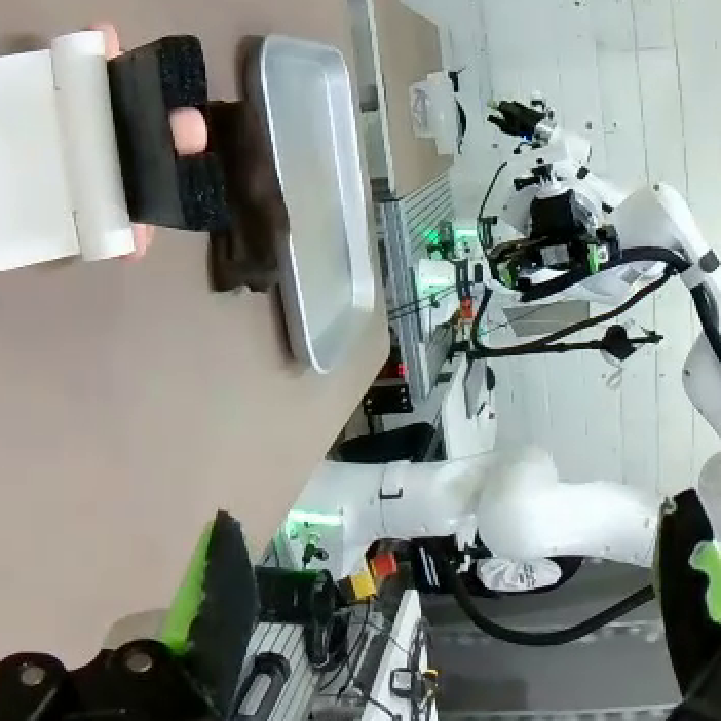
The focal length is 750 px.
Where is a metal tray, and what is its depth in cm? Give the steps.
Pixel: (298, 85)
Opposite edges: (291, 36), (343, 355)
Size in pixels = √((343 − 291)² + (355 − 36)²) = 323 px
Real size ≈ 36.7 cm
Distance = focal length × real size / size in pixels = 750 × 36.7 / 323 = 85.2 cm
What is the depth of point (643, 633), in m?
3.364
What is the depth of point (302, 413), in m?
0.790
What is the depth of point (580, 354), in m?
3.902
